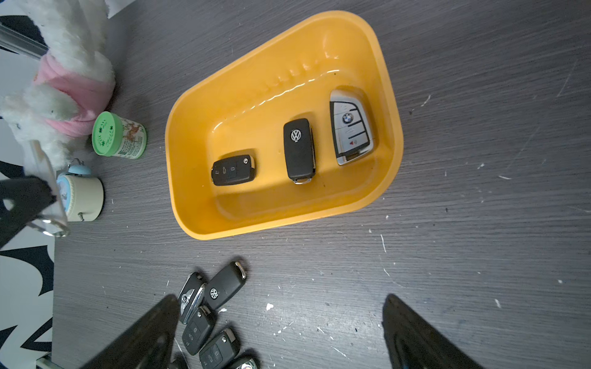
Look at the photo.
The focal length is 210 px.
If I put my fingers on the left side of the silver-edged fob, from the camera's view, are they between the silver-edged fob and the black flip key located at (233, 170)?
yes
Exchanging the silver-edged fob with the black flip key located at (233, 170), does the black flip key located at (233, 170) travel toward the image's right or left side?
right
